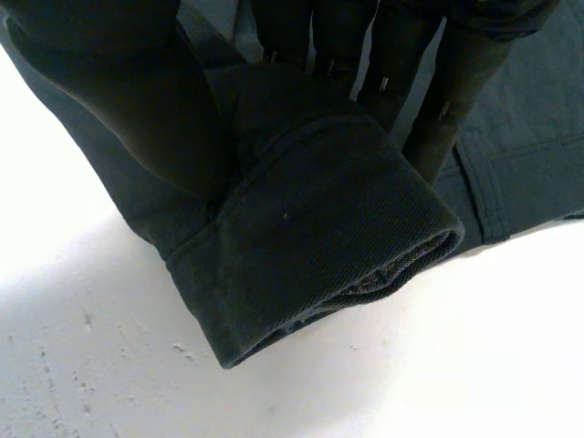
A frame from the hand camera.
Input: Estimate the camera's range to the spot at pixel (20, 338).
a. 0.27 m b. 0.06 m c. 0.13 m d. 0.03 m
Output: c.
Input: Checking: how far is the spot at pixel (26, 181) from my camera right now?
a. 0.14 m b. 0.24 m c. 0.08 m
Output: a.
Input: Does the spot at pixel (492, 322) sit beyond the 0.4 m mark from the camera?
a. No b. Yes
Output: a.
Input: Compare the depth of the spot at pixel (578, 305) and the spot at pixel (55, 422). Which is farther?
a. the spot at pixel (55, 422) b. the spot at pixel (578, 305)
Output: b.
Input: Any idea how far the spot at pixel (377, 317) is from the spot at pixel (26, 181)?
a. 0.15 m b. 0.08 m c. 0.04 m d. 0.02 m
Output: a.
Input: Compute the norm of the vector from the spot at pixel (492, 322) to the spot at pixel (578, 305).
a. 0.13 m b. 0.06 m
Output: b.
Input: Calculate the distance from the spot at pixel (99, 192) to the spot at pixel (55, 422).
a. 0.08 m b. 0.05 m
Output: a.
